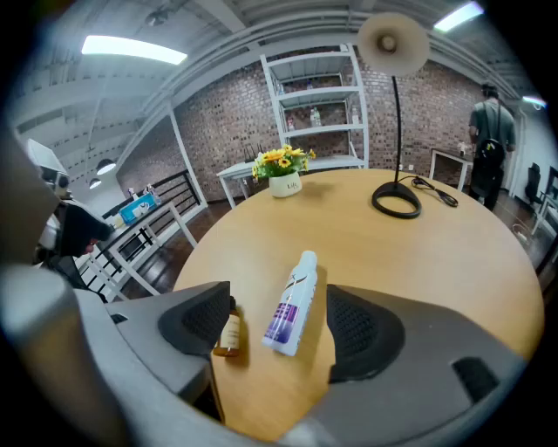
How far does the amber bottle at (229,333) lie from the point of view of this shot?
Approximately 0.12 m.
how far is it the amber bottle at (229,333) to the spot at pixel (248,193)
2.65 m
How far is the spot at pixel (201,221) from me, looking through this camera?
I'd estimate 2.37 m.
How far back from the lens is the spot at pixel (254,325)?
0.15 m from the camera.
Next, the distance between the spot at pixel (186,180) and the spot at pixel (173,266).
Best guess: 2.04 m.
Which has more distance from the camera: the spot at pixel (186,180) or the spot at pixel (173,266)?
My answer is the spot at pixel (186,180).
